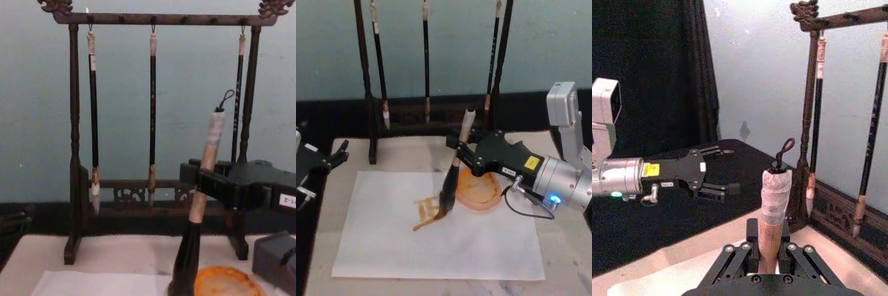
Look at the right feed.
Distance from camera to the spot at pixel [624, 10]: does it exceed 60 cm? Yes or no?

Yes

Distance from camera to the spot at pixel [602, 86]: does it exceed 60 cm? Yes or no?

No

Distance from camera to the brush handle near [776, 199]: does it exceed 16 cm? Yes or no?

No

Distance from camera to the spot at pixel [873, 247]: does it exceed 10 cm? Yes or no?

Yes

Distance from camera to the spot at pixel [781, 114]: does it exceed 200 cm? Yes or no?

No

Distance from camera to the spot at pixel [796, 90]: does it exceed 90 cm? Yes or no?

No

